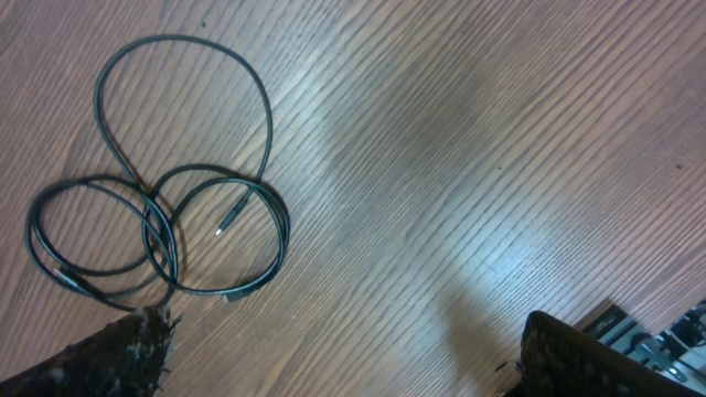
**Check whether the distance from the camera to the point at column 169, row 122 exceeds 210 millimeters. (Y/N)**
Y.

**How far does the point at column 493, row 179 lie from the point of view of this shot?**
317 millimeters.

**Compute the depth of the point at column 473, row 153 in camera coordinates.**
312 millimeters.

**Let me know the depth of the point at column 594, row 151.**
308 millimeters.

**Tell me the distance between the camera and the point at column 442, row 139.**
310 millimeters.

